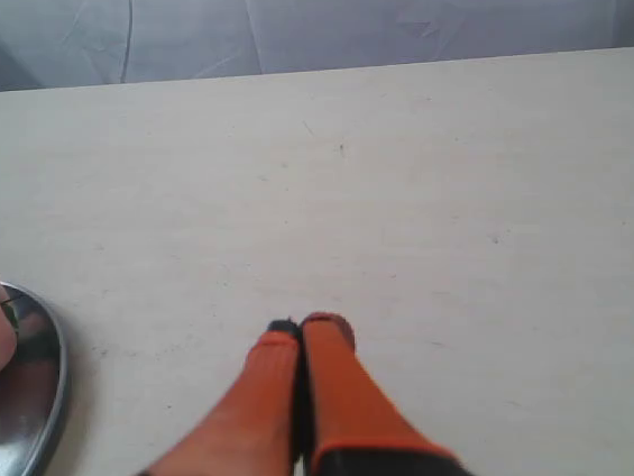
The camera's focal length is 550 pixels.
<question>Which has the lower depth value, the point at (442, 236) or the point at (20, 119)?</question>
<answer>point at (442, 236)</answer>
<question>What depth does the camera see the plate @ (38, 383) at? Use inches. Roughly is fine. Number only.</question>
<answer>14</answer>
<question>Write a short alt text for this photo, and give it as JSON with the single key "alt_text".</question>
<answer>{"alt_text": "Orange gripper jaws above a pale tabletop, with part of a round dish at the left edge"}</answer>
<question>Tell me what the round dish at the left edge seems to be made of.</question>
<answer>Metal</answer>
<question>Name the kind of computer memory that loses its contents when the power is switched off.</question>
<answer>Volatile memory, such as RAM</answer>
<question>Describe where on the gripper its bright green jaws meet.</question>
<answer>The jaws are orange, not green.</answer>
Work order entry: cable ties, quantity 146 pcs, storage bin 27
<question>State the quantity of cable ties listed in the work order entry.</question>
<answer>The work order lists 146 pcs of cable ties.</answer>
<question>Which sits further from the lens, the point at (556, 405) or the point at (458, 122)?</question>
<answer>point at (458, 122)</answer>
